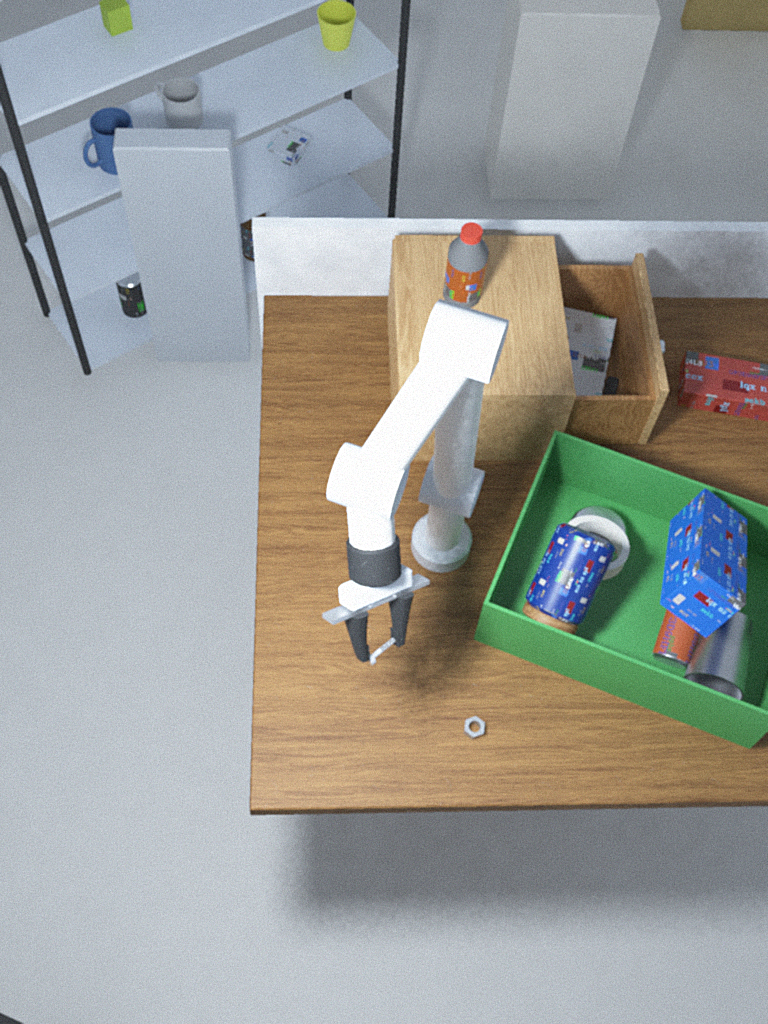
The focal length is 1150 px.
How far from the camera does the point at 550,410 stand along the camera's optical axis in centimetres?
165.9

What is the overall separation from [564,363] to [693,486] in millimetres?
253

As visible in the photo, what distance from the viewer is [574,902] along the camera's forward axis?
2.179 metres

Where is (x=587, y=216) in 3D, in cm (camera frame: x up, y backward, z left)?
(78.0, -304.5, -53.7)

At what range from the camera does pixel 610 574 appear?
1614mm

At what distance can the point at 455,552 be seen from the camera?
1.651 m

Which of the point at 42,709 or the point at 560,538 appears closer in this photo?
the point at 560,538

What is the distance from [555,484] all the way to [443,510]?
273mm

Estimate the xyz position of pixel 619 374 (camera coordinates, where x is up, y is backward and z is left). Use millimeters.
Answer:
(220, -1843, -377)

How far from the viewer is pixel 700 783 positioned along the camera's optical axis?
153.5 centimetres

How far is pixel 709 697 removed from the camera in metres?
1.484

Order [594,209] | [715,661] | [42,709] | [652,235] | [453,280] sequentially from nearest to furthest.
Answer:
[715,661] < [453,280] < [652,235] < [42,709] < [594,209]

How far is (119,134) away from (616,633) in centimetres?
133.8

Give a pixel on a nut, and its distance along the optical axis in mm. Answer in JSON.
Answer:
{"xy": [476, 722], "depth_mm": 1555}

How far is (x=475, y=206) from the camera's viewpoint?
3.045 m

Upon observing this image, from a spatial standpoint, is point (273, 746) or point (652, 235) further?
point (652, 235)

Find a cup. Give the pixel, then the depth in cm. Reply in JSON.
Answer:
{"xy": [723, 657], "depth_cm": 152.0}

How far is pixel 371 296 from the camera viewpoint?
1.920 m

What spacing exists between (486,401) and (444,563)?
0.238 metres
